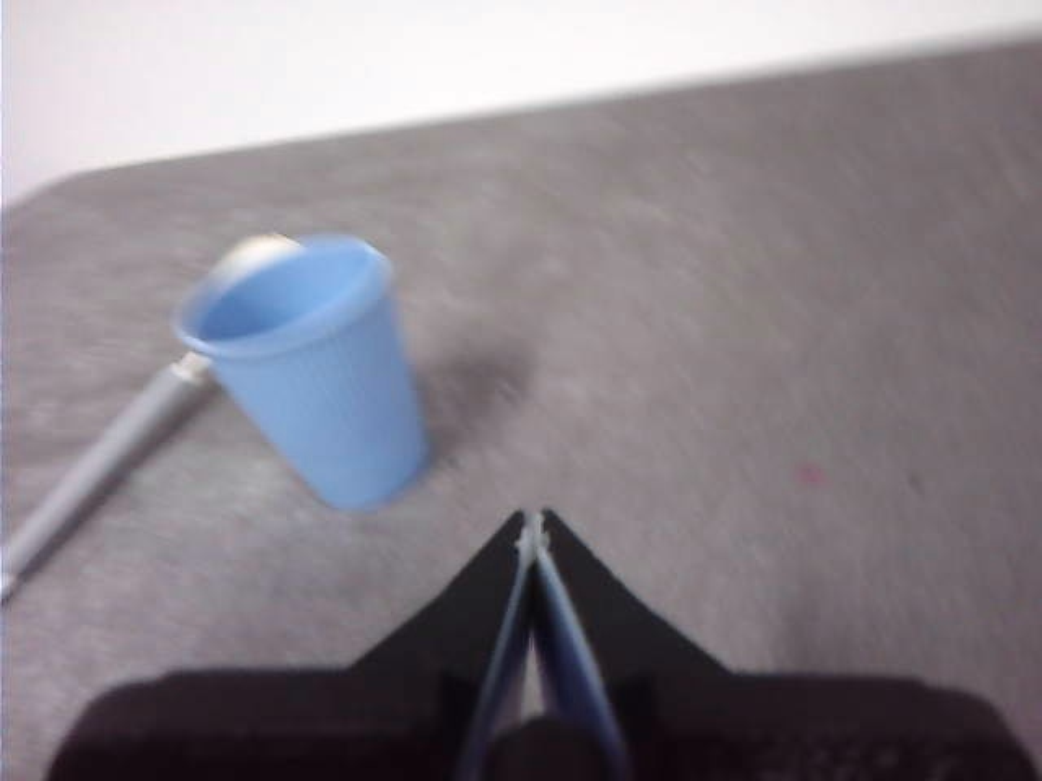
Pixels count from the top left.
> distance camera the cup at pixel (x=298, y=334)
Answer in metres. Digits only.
0.254
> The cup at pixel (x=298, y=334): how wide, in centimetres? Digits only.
6.9
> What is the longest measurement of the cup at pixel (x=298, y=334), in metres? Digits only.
0.113
